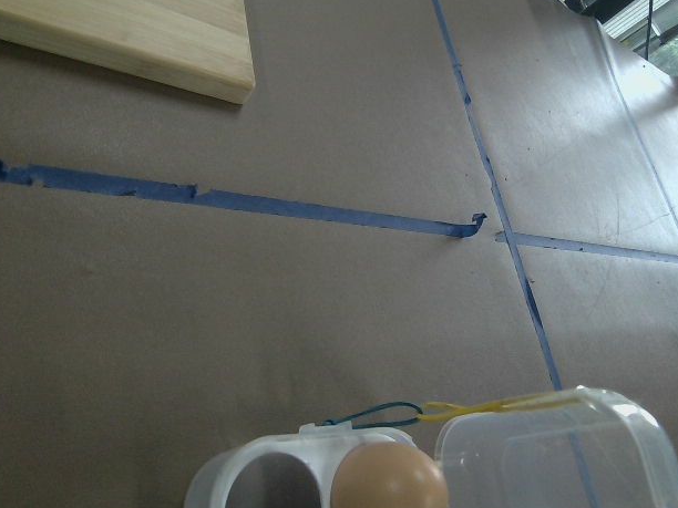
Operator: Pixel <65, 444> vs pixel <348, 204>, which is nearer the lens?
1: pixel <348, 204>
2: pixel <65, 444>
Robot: 2
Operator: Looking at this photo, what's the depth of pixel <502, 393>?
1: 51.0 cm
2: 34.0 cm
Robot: 2
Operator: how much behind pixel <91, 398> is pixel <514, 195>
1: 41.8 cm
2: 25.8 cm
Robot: 2
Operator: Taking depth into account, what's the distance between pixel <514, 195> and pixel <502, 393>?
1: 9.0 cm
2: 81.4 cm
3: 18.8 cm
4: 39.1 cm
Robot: 3
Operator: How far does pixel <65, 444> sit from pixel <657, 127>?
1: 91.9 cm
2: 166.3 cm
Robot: 1
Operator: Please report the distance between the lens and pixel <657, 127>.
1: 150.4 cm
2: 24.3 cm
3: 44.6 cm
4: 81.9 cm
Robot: 4
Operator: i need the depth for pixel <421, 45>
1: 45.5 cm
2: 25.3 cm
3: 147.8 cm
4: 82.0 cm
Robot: 1
